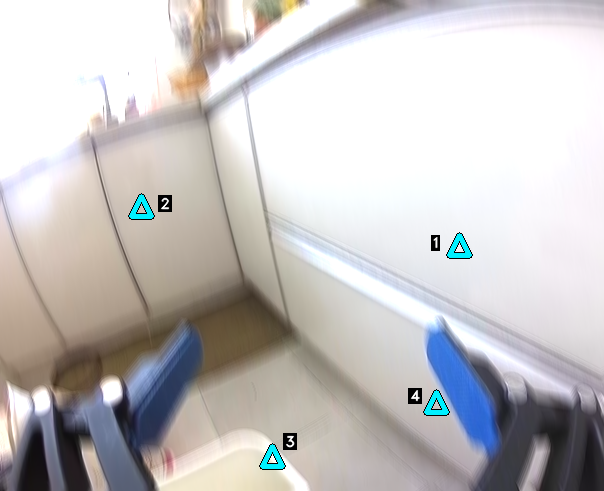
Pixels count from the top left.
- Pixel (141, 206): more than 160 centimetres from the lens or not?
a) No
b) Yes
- a) No
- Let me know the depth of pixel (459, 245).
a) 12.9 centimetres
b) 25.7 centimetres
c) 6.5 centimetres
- b) 25.7 centimetres
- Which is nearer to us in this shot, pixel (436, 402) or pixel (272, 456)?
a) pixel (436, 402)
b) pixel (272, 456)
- b) pixel (272, 456)
